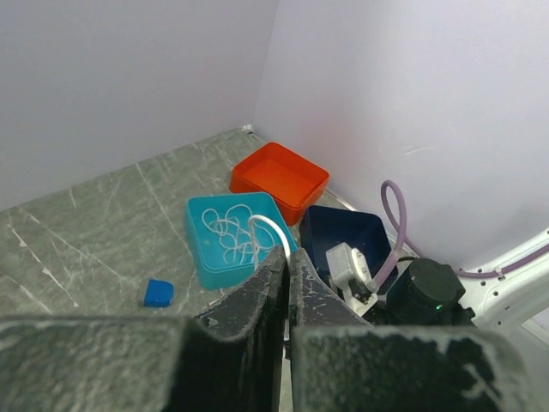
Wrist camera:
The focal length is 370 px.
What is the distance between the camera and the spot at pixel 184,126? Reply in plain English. The distance between the lens and the spot at pixel 184,126 is 0.924 meters.
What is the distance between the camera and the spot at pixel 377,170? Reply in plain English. The distance between the lens and the spot at pixel 377,170 is 0.909 meters.
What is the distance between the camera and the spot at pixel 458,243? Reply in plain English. The distance between the lens and the spot at pixel 458,243 is 0.843 meters.
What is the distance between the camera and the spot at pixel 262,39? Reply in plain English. The distance between the lens and the spot at pixel 262,39 is 0.938 meters.
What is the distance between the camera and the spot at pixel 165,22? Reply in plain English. The distance between the lens and the spot at pixel 165,22 is 0.721 meters.
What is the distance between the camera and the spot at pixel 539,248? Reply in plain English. The distance between the lens and the spot at pixel 539,248 is 0.415 meters.
